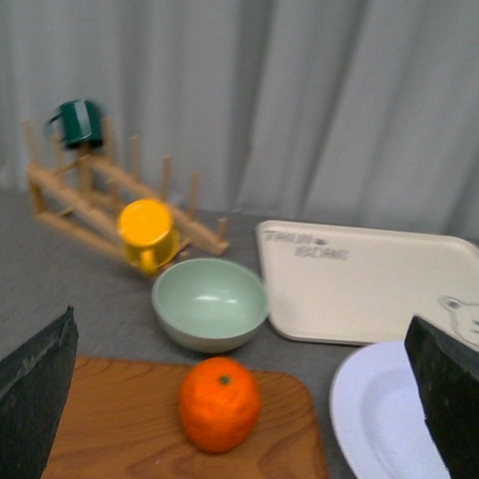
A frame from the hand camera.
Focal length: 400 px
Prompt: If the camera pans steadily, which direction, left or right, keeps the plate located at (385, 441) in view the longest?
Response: Right

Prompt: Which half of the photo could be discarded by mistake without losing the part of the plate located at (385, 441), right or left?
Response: Left

